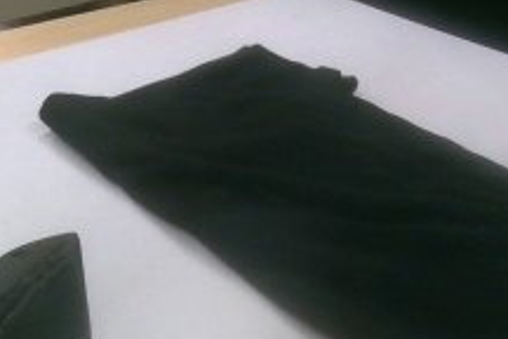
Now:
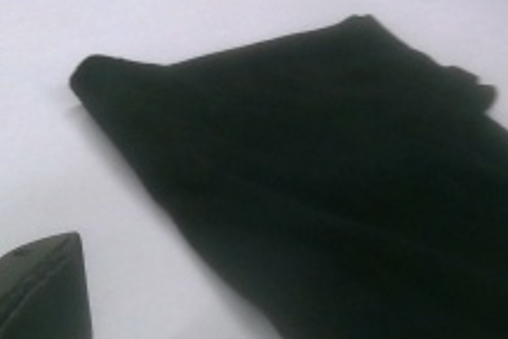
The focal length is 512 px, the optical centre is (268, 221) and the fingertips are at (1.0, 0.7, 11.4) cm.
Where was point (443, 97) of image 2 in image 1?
[319, 88]
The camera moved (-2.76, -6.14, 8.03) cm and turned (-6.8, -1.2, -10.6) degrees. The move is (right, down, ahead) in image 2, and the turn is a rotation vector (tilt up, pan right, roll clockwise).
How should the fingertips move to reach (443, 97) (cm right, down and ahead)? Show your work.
In image 1: (319, 88)
Lens distortion: small
With the camera's turn undone = (319, 88) rotated by (6.8, 1.2, 10.6) degrees = (362, 34)
Shift in x = 362 − 443 = -81 px
Pixels from centre = 362 − 268 = 94 px
Depth = (focal length × move right − pixels from centre × move ahead) ÷ shift = (512 × (-2.76) − 94 × 8.03) ÷ (-81) = (-1413.12 − 754.82) ÷ (-81) = -2167.94 ÷ (-81) = 26.8 cm
Right of the camera = (x − centre x) × depth ÷ focal length = (443 − 268) × 26.8 ÷ 512 = 9.2 cm
Down from the camera = (y − centre y) × depth ÷ focal length = (97 − 221) × 26.8 ÷ 512 = -6.5 cm
From the fingertips = (right, down, depth) − fingertips = (9.2, -6.5, 26.8) − (1.0, 0.7, 11.4) = (8.2, -7.2, 15.4) cm
Would closing now pinch that exact spot? no
